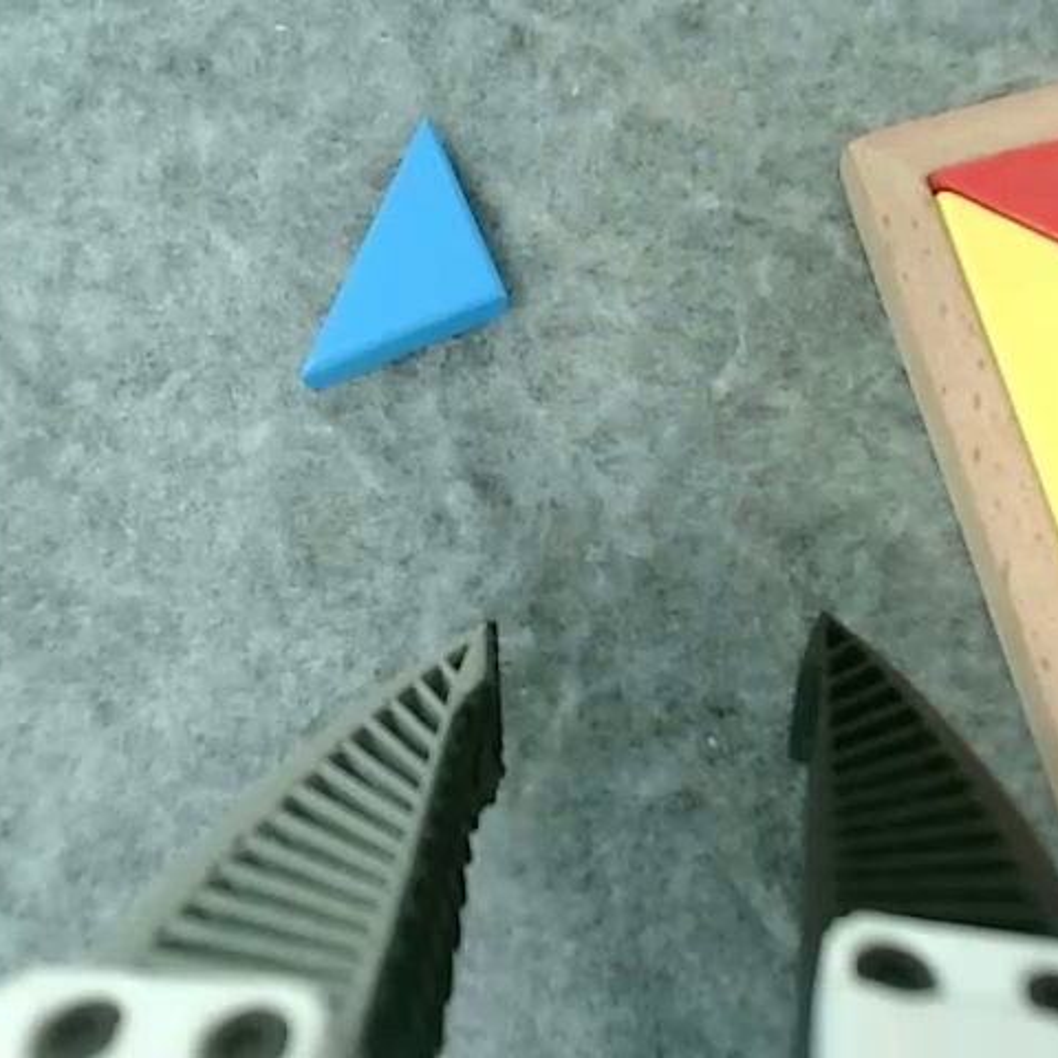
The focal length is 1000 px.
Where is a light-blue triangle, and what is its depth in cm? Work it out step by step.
Location: (413, 276)
Endpoints: (360, 249), (499, 315)
Size in the image = √((499 - 360)² + (315 - 249)²) = 154 px
Actual size ≈ 2.4 cm
Distance = focal length · actual size / size in the image = 1000 · 2.4 / 154 = 15.6 cm
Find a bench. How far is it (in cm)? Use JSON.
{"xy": [124, 554], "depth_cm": 15.2}
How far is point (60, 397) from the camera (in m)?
0.158
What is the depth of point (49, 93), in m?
0.167
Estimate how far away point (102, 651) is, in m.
0.150
